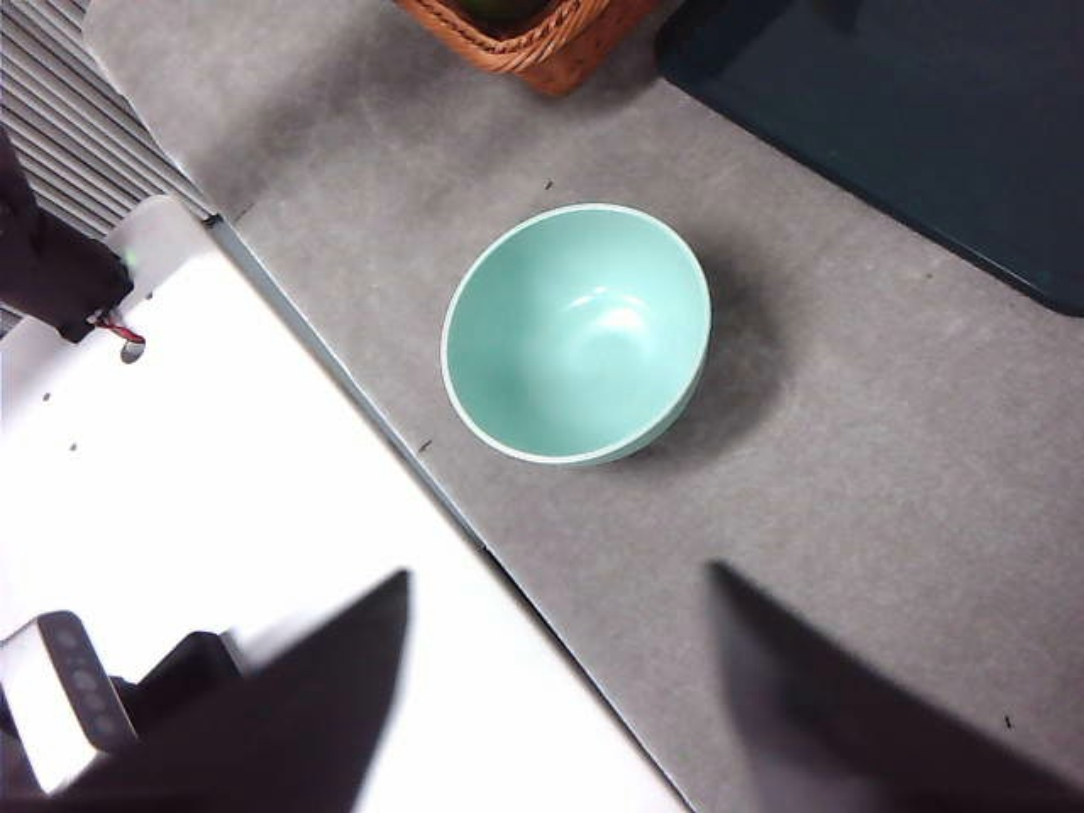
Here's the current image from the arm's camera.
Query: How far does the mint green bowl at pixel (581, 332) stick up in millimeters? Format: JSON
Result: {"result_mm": 56}
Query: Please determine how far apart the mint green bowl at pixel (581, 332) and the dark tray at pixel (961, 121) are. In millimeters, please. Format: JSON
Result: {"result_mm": 197}
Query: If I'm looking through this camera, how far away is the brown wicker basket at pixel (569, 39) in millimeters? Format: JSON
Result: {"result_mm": 387}
